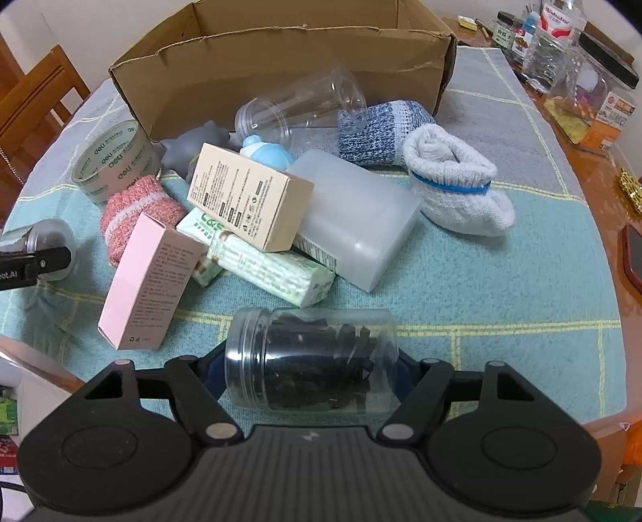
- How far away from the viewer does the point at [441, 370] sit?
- Somewhere near 0.085 meters.
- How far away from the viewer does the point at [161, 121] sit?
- Somewhere near 0.239 meters.
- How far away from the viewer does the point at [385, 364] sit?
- Somewhere near 0.111 meters.
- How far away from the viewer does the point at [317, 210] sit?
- Somewhere near 0.166 meters.
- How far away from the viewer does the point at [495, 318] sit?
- Somewhere near 0.170 meters.
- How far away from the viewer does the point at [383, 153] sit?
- Somewhere near 0.205 meters.
